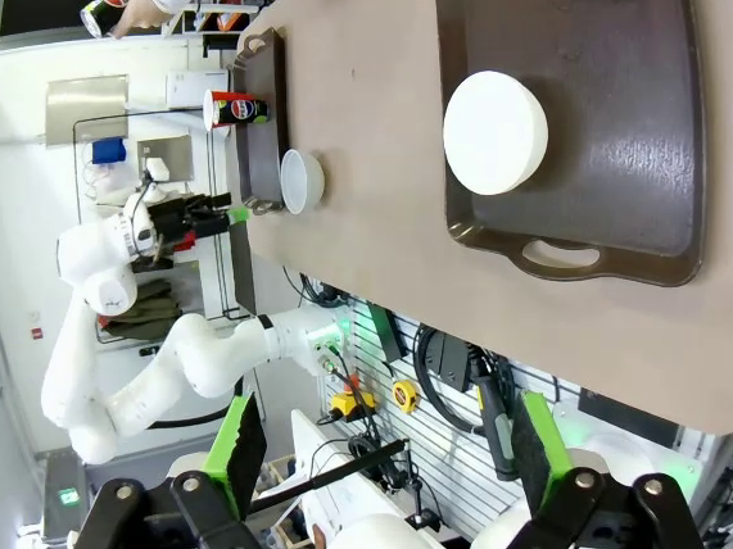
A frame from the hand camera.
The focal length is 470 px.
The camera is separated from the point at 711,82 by 10.2 inches.
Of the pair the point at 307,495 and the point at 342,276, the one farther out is the point at 307,495.
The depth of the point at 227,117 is 36.1 inches.
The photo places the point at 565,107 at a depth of 14.8 inches.
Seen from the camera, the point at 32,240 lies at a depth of 134.2 inches.
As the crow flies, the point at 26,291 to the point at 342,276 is 160.3 inches.
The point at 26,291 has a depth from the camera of 136.4 inches.
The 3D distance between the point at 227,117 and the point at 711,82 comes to 34.6 inches.
